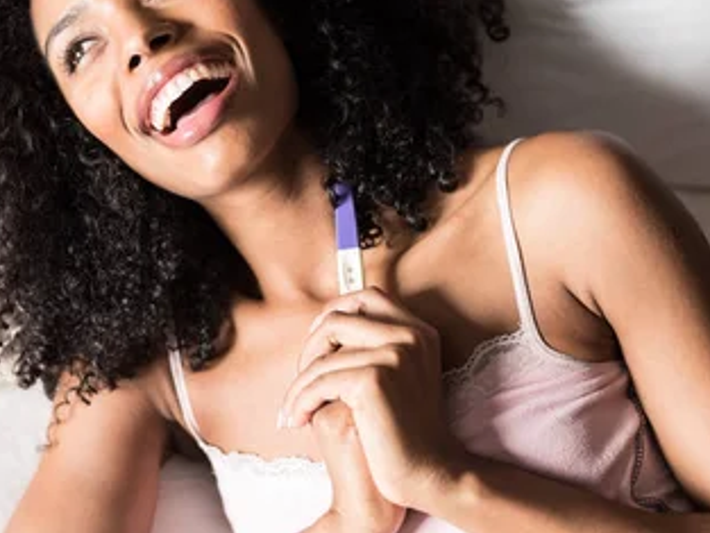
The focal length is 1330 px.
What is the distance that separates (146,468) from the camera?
1275 millimetres

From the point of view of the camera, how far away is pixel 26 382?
1298mm

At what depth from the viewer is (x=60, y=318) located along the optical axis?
1285mm

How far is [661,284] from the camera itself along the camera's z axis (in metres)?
1.06

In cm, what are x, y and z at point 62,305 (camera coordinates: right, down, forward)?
(-28, 4, 128)

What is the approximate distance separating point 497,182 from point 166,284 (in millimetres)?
331

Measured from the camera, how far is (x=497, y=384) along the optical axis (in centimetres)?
113

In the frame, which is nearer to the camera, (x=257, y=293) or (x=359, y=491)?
(x=359, y=491)

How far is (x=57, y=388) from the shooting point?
1303mm

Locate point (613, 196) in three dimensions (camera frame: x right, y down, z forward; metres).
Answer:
(0.21, -0.06, 1.07)

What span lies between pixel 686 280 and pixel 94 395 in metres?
0.56

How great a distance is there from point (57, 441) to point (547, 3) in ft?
2.21

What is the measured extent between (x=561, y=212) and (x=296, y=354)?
0.29 meters

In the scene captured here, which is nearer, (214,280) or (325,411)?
(325,411)

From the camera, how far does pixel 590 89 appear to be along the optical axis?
147 cm

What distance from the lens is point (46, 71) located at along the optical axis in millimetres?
1243

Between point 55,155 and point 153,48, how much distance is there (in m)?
0.24

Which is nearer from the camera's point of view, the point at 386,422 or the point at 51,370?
the point at 386,422

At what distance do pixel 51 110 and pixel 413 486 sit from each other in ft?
1.68

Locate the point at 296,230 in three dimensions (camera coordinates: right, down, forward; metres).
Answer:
(-0.05, -0.03, 1.22)

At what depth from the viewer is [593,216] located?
3.53 ft
